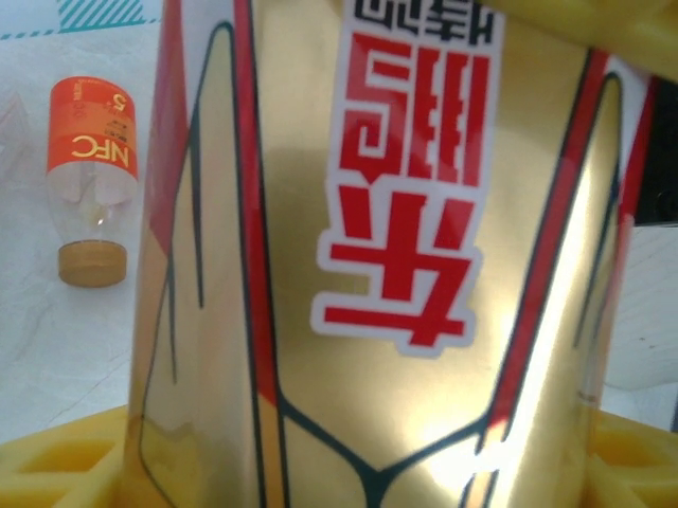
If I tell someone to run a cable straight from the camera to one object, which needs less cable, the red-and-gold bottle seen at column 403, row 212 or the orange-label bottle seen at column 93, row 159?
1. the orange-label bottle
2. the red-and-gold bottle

2. the red-and-gold bottle

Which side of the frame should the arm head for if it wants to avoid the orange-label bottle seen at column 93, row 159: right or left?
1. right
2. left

1. right

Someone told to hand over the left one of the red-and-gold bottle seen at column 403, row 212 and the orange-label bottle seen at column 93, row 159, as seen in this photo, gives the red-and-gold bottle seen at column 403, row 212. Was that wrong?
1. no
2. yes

2. yes

